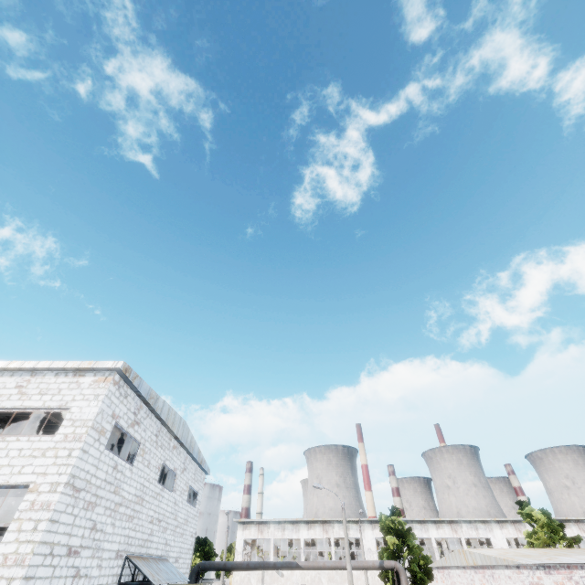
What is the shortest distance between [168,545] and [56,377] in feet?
44.3

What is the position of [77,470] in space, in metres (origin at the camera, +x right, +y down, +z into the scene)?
(-7.51, 6.20, 10.20)

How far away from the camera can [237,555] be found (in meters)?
38.9

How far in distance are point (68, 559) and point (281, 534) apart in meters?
39.6

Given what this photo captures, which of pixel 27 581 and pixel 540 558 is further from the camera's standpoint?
pixel 540 558

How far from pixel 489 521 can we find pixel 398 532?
25.6m

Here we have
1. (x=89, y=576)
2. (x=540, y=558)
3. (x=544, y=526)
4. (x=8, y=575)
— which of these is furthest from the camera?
(x=544, y=526)

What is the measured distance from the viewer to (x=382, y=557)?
1054 inches

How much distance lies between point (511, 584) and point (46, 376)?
24.1 m

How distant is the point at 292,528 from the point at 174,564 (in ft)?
91.7

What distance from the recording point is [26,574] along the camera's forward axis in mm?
8227

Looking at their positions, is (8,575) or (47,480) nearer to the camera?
(8,575)

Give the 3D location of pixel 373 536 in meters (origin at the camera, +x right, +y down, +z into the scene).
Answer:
(11.16, 33.60, 40.34)

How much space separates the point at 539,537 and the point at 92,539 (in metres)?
38.4

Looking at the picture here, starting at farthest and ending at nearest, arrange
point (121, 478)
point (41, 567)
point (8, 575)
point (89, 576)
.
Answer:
1. point (121, 478)
2. point (89, 576)
3. point (41, 567)
4. point (8, 575)

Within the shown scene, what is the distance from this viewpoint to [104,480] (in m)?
11.7

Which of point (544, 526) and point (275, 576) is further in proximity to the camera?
point (275, 576)

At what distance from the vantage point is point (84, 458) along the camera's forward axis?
34.7ft

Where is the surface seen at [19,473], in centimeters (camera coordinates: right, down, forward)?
(-918, 607, 984)

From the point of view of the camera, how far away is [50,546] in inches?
357

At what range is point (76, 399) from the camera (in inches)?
455

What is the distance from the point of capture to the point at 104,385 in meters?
12.0

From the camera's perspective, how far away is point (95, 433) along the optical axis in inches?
439
